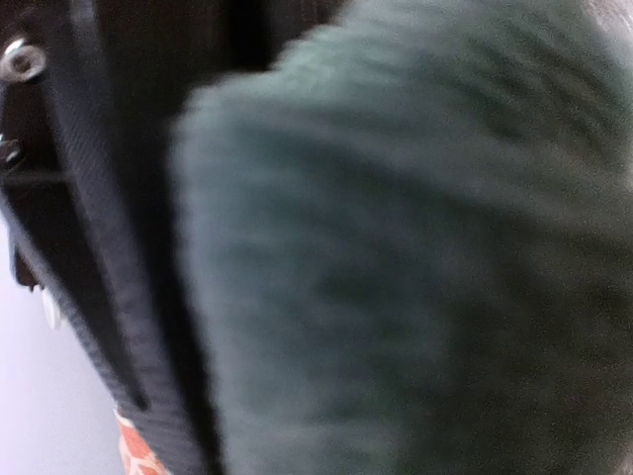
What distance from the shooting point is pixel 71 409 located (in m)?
0.383

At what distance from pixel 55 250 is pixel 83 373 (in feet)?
1.689

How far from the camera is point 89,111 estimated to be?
0.076ft

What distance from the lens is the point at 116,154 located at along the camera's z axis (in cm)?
2.4

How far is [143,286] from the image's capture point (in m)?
0.028

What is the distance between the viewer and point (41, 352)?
14.86 inches

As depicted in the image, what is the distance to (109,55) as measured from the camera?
0.070ft

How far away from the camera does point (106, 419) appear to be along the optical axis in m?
0.412

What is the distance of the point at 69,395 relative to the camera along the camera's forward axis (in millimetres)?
387

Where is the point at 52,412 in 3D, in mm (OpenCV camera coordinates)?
(-384, 261, 363)

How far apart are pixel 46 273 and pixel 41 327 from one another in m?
0.511

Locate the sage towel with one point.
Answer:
(396, 248)

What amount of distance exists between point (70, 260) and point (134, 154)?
1.36 inches

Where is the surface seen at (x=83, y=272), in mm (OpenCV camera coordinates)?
(-37, 6, 47)
